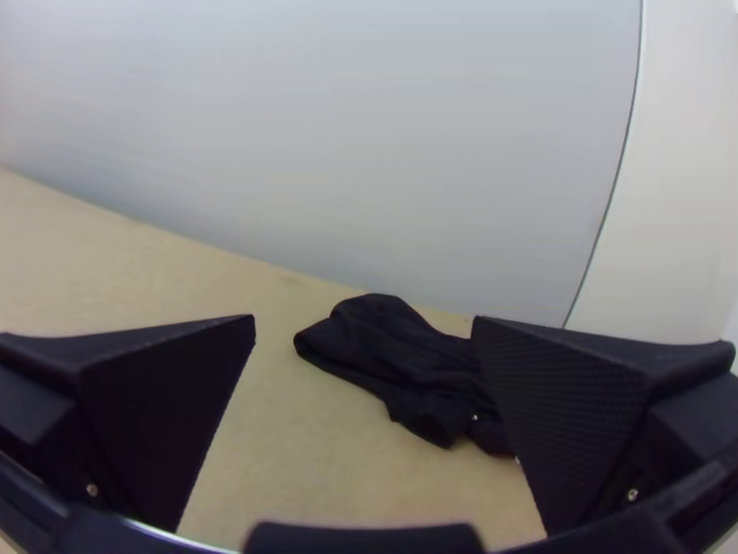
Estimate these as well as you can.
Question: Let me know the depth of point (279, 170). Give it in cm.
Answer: Along the camera's viewing axis, point (279, 170) is 56 cm out.

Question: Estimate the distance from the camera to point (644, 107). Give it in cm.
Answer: The camera's distance to point (644, 107) comes out to 55 cm.

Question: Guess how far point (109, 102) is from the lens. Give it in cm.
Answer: The depth of point (109, 102) is 49 cm.

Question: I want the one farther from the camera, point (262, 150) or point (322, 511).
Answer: Looking at point (262, 150) and point (322, 511), the one further back is point (262, 150).

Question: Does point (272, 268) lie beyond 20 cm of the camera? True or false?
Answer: True.

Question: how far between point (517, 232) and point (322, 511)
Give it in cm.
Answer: The straight-line distance between point (517, 232) and point (322, 511) is 60 cm.

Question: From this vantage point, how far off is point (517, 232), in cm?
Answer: Relative to the camera, point (517, 232) sits at a depth of 64 cm.

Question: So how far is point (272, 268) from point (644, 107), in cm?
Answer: From point (272, 268) to point (644, 107) it is 86 cm.

